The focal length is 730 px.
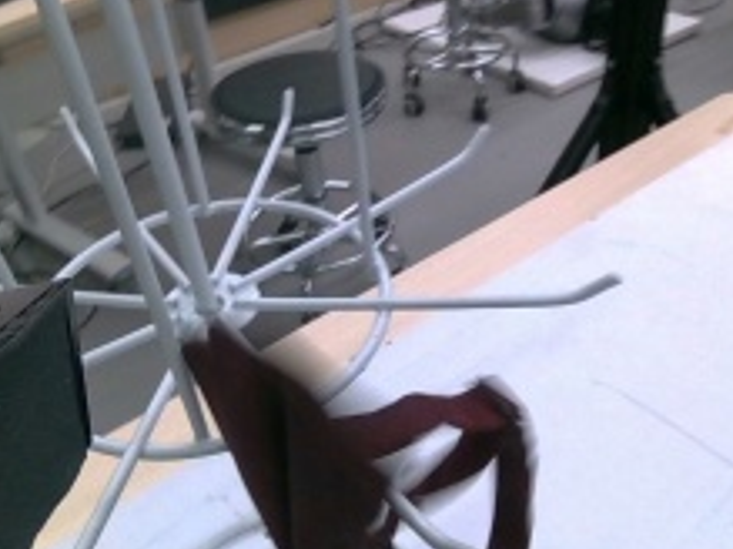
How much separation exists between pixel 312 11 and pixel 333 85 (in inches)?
78.39

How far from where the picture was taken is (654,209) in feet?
1.910

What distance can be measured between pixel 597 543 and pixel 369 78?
1.129 metres

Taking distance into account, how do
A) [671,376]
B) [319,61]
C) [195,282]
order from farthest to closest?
[319,61] → [671,376] → [195,282]

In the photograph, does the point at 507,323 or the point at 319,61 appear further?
the point at 319,61

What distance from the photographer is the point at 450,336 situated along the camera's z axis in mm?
482

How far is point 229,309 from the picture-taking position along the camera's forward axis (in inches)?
7.86

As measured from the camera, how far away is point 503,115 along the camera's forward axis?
2.337 meters

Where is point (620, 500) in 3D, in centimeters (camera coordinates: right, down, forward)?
(13.0, 11.5, 37.1)

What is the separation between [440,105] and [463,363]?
2.045m

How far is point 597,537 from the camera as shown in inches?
13.97

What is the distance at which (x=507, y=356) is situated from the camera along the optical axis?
46.2 centimetres

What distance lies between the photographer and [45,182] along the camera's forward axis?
222.2 cm

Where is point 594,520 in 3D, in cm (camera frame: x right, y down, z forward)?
(11.4, 12.3, 36.3)

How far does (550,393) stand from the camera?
43.4cm

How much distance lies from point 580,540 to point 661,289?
21.3cm

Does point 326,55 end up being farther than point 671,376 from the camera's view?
Yes
